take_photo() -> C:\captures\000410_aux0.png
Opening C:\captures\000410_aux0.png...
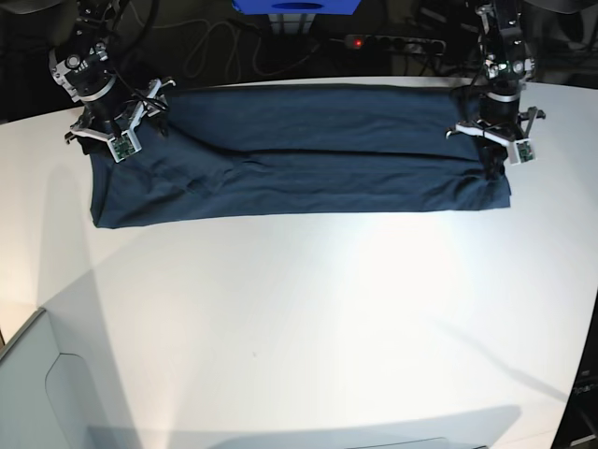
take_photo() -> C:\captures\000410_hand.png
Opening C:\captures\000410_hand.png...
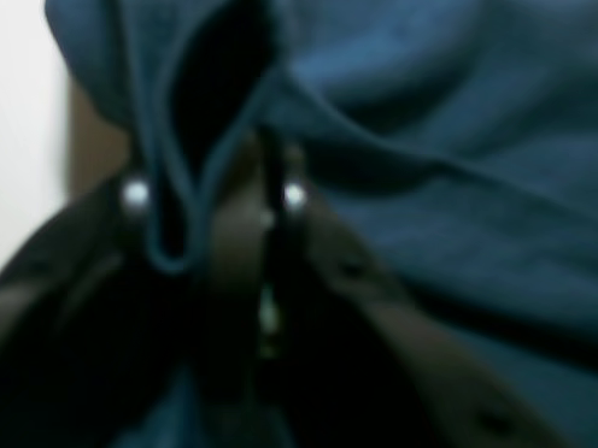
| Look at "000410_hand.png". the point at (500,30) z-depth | 0.165 metres |
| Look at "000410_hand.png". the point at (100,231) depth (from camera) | 0.093 metres |
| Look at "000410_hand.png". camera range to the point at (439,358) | 0.074 metres |
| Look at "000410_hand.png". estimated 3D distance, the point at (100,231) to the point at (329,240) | 0.033 metres |
